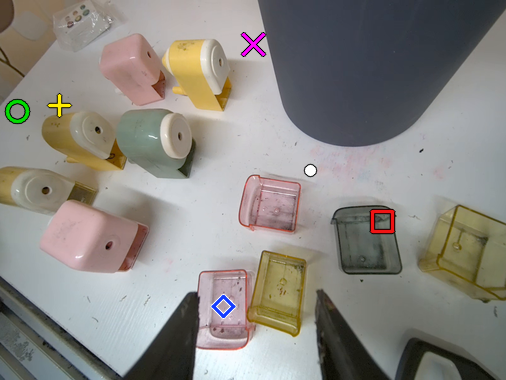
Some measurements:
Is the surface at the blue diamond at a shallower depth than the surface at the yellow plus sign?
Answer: Yes.
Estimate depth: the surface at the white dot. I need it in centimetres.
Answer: 26.2 centimetres.
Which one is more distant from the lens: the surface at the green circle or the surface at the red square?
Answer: The surface at the green circle.
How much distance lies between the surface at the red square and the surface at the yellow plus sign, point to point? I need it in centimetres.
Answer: 60.2 centimetres.
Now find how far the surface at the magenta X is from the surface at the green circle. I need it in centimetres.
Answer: 52.5 centimetres.
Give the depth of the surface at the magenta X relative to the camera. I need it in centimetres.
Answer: 36.7 centimetres.
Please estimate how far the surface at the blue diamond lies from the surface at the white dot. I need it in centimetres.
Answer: 17.6 centimetres.
